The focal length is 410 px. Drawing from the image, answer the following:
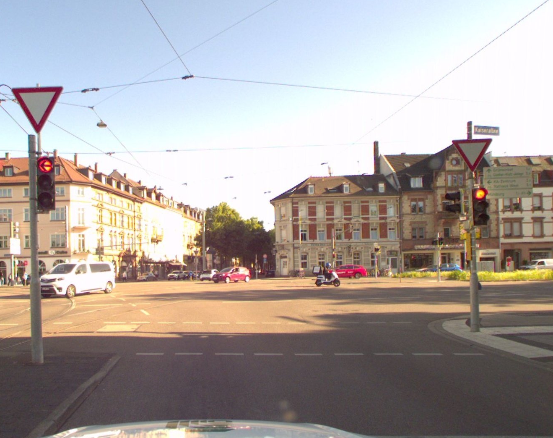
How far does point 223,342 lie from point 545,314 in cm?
924

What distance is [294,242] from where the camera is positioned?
5894 centimetres

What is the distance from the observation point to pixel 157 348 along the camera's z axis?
7.00 m

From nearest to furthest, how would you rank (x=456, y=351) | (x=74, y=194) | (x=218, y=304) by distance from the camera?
(x=456, y=351), (x=218, y=304), (x=74, y=194)

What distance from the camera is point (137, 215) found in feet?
235

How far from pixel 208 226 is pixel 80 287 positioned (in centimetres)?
4866

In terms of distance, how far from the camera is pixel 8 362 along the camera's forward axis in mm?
5422

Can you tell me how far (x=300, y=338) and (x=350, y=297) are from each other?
34.7 ft

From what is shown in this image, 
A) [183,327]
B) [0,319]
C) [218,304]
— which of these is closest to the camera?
[183,327]

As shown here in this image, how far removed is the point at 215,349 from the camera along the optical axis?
7194 millimetres

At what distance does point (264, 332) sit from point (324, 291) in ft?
46.1

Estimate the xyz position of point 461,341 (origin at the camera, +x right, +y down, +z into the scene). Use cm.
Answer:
(357, 244, 880)

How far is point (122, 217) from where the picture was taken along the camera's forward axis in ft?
218

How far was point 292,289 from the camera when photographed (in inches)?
931

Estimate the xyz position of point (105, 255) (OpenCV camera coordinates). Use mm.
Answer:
(-26536, 5335, 59151)

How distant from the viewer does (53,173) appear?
19.8 ft

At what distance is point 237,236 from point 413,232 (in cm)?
2615

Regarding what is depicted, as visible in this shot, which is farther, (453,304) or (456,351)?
(453,304)

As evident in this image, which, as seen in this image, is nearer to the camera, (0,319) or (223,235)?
(0,319)

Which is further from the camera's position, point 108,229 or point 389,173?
point 389,173

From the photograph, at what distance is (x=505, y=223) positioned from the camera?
213 ft

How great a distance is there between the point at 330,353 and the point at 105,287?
60.7 ft

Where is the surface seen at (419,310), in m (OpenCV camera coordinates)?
(4.44, 2.96, 14.05)
